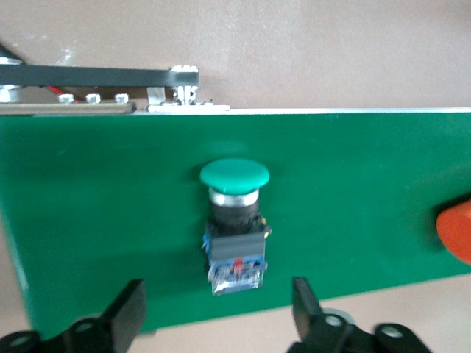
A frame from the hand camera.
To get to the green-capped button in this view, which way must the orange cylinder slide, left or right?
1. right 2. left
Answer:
2. left
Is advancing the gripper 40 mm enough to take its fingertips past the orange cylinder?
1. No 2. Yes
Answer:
1. No
